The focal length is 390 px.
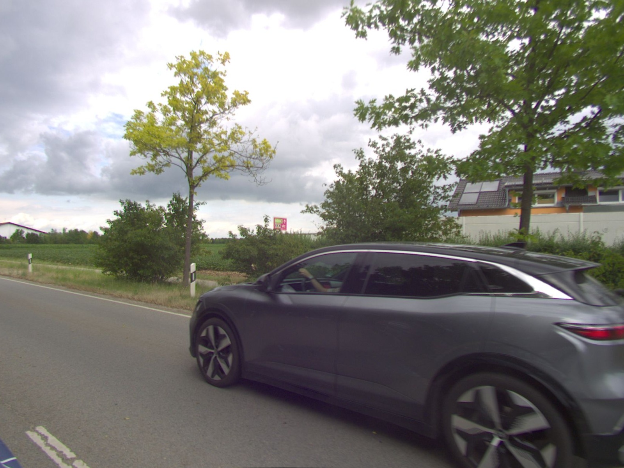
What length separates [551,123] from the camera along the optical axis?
627 centimetres

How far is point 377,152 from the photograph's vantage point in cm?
928

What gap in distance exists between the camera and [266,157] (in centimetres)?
1326

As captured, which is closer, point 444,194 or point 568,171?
point 568,171

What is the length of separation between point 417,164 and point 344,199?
1701mm

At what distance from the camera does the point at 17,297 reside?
1074 centimetres

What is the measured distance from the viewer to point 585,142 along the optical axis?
5354mm

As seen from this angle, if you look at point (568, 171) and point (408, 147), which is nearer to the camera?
point (568, 171)

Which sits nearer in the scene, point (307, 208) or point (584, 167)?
point (584, 167)

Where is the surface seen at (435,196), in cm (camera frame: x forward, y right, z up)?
(889, 273, 81)

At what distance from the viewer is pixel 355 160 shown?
8421 millimetres

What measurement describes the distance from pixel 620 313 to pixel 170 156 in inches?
436

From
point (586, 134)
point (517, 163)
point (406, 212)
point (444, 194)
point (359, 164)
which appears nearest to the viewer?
point (586, 134)

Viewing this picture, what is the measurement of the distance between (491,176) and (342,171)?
11.7 feet

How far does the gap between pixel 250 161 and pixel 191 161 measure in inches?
77.3

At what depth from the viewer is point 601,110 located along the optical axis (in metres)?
5.53

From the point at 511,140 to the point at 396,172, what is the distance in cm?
206

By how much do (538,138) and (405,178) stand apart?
308 cm

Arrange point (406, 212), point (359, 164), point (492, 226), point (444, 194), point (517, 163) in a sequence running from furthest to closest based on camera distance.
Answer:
point (492, 226) → point (444, 194) → point (359, 164) → point (406, 212) → point (517, 163)

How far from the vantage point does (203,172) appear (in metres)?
12.2

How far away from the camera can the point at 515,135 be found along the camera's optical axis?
6.88 meters

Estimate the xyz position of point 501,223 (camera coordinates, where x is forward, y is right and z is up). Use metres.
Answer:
(12.17, 5.70, 0.32)

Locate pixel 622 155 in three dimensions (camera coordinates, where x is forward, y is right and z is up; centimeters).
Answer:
(562, 422, 105)
